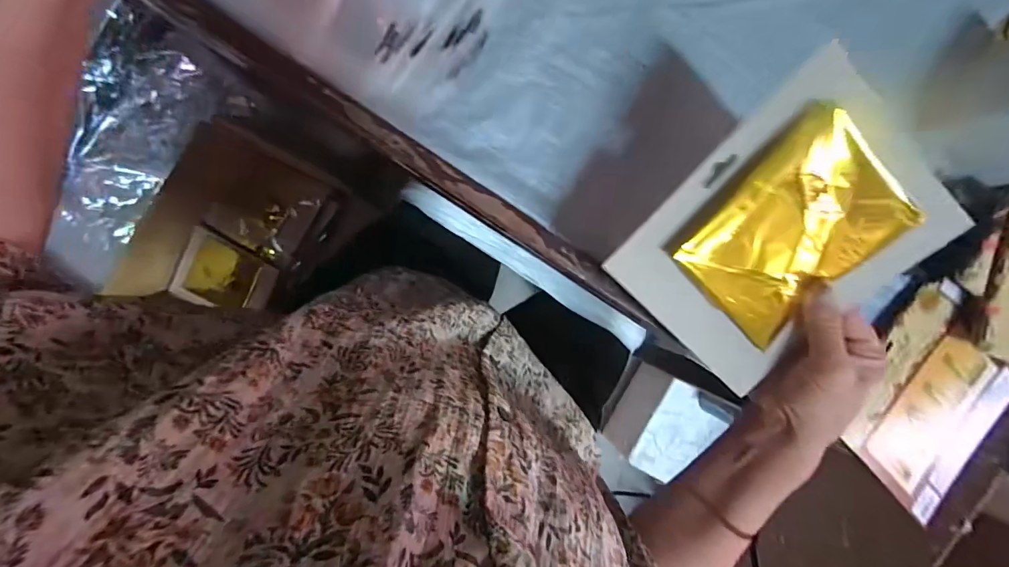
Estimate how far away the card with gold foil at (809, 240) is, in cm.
30.4
